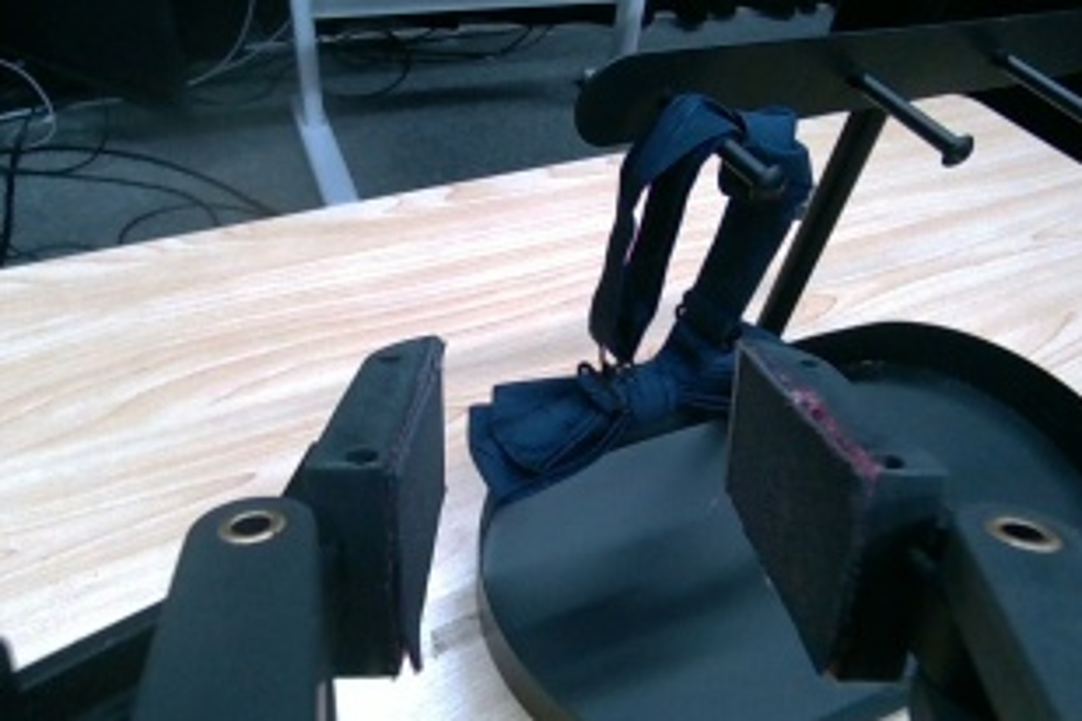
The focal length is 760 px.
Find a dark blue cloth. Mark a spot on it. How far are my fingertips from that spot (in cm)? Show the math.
Where the fingertips would meet: at (584, 401), depth ~ 11.2 cm
Dark blue cloth: at (555, 421), depth ~ 23.9 cm
Ahead = object depth - fingertip depth = 23.9 - 11.2 = 12.7 cm
Right of the fingertips ~ 0.3 cm
Down from the fingertips ~ 1.4 cm
Straight-line distance = sqrt(ahead**2 + right**2 + down**2) = sqrt(12.7**2 + 0.3**2 + 1.4**2) = 12.8 cm
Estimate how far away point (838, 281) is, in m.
0.442
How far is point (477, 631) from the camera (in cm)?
28.3
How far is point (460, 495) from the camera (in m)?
0.323
